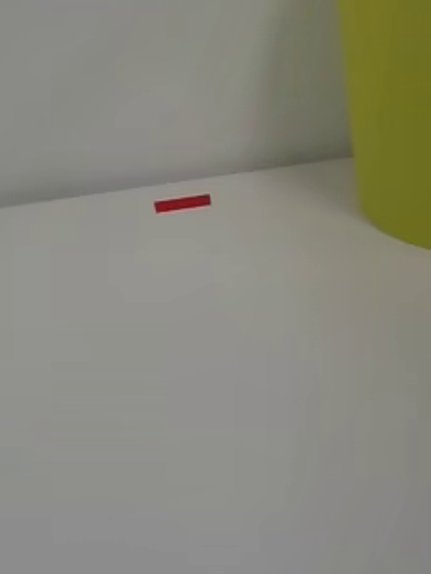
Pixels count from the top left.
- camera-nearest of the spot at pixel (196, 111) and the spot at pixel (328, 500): spot at pixel (328, 500)
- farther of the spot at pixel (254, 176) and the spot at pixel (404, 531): spot at pixel (254, 176)
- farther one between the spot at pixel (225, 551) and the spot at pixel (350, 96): spot at pixel (350, 96)
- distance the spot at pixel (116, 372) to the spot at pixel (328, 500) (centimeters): 15.3
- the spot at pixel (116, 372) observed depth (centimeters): 42.5
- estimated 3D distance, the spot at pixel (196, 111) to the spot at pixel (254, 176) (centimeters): 7.5
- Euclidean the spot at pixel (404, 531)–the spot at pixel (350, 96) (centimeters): 29.0
